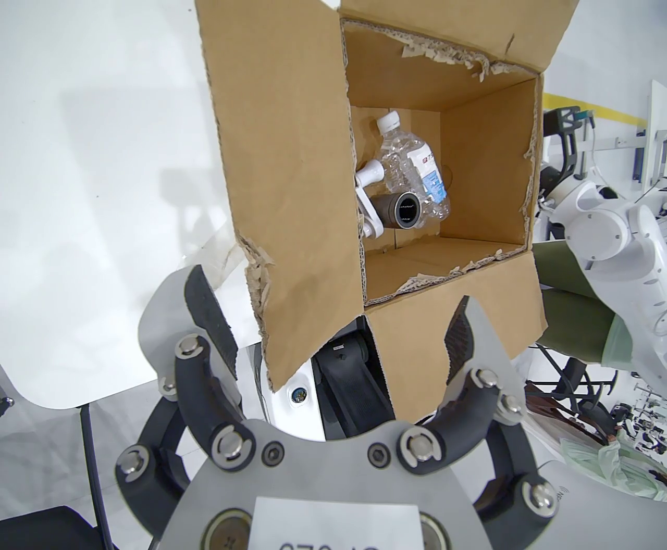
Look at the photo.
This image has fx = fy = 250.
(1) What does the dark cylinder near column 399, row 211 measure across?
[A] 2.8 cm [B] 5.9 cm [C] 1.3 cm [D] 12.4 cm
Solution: [B]
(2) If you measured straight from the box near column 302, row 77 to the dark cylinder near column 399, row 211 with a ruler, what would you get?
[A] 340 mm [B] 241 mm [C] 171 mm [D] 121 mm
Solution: [B]
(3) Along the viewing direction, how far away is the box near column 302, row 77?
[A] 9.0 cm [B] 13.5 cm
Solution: [B]
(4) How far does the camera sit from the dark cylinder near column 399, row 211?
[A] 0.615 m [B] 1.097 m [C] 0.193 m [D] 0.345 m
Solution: [D]
